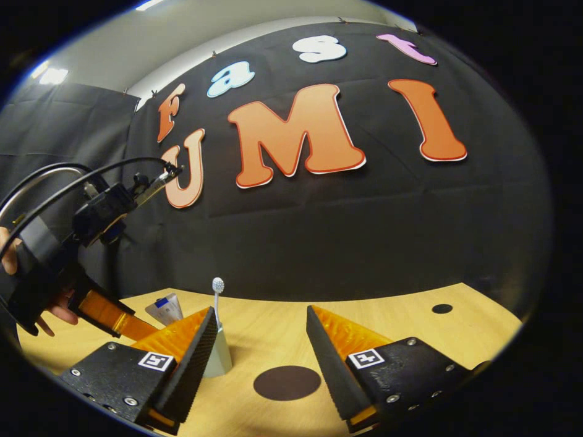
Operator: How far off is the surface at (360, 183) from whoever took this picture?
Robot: 43.9 cm
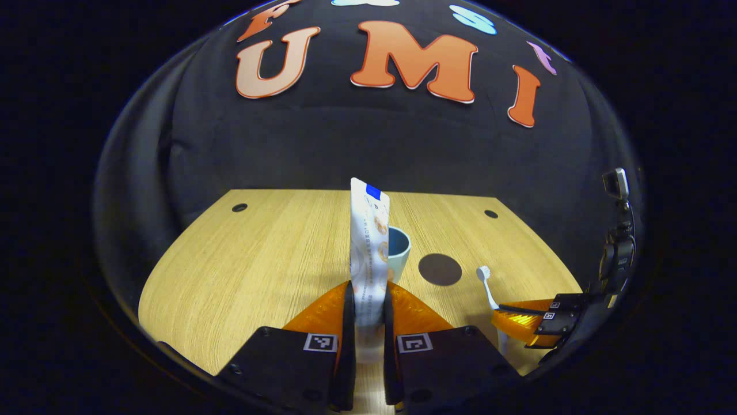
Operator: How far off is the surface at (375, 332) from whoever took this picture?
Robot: 10.6 cm
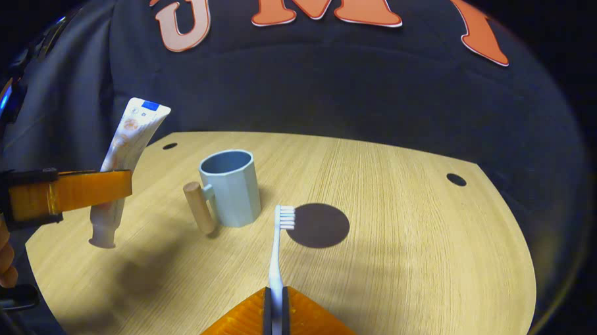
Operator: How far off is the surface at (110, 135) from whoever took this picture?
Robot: 59.7 cm
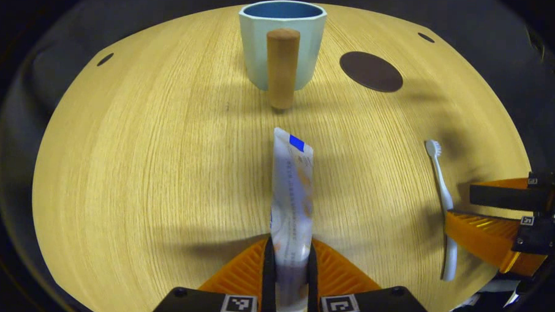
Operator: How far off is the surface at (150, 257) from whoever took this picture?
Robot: 12.5 cm
